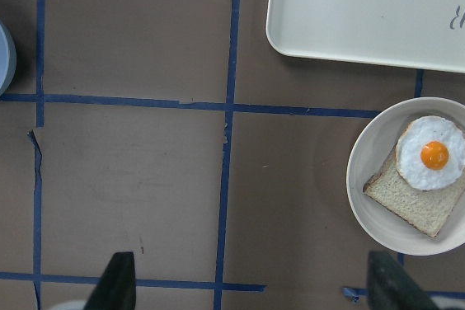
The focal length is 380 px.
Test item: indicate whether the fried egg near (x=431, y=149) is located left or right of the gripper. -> Right
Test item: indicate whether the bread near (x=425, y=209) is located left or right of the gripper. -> Right
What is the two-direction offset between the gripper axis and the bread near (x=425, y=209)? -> Right: 24.7 cm, then down: 8.6 cm
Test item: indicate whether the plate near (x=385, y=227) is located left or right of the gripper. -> Right
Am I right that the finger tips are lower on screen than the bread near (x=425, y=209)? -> Yes
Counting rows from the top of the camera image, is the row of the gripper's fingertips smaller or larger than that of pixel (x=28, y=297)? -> Smaller
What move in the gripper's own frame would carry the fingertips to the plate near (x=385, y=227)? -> Right: 19.9 cm, then down: 11.2 cm, then forward: 32.1 cm
